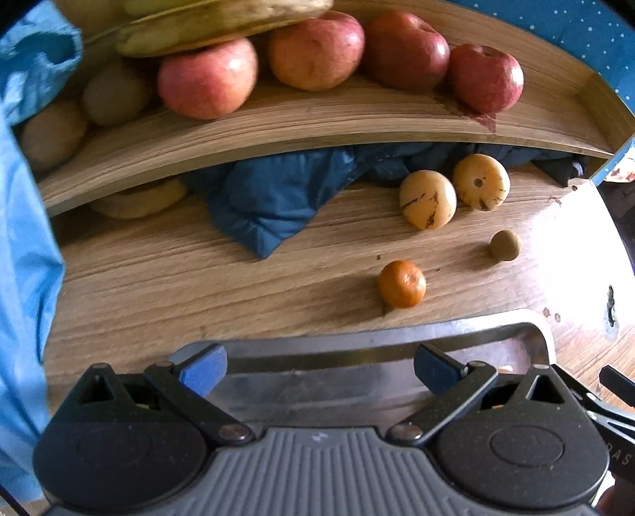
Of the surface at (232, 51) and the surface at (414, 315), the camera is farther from the surface at (414, 315).
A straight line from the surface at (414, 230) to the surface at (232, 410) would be 188 mm long.
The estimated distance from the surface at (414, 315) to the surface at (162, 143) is 210 mm.
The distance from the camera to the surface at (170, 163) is 154 mm.
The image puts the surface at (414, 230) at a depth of 224 mm.
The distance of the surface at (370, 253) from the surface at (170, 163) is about 152 mm.
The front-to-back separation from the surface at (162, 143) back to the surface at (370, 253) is 58 mm.
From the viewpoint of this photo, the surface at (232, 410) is 169 mm away.
